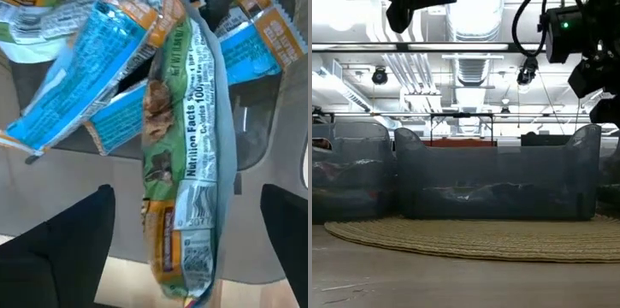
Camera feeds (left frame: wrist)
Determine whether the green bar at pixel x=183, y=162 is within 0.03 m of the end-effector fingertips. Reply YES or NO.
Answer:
YES
